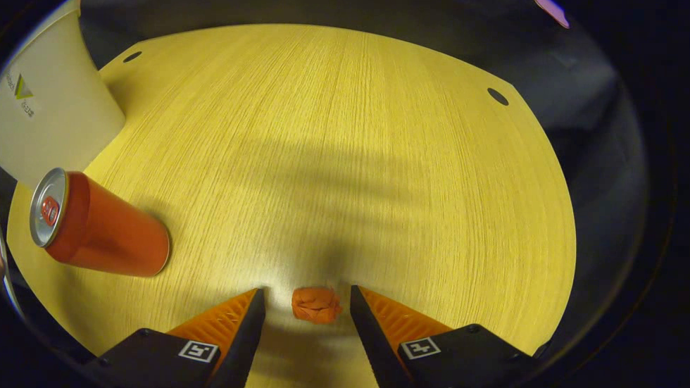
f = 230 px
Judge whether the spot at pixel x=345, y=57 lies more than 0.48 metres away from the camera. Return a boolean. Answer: false
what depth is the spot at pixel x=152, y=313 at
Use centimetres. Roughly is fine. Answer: 11 centimetres
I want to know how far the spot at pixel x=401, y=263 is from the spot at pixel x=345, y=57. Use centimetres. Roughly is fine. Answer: 32 centimetres
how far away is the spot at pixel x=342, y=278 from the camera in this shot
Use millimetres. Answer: 163 millimetres
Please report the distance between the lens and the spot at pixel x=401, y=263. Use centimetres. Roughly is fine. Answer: 18 centimetres
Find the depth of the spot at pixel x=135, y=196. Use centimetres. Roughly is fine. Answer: 15 centimetres
